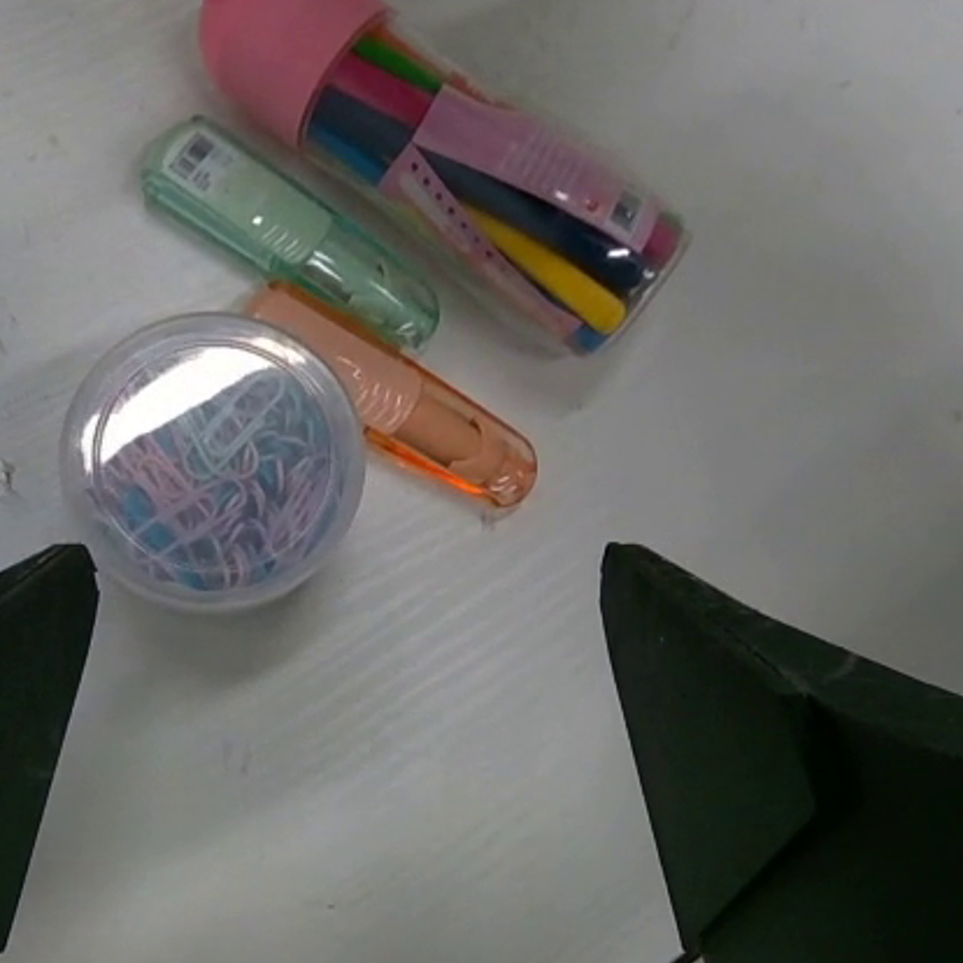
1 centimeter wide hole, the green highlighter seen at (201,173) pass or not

No

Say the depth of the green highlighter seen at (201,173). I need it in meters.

0.229

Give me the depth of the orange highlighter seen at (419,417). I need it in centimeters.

22.7

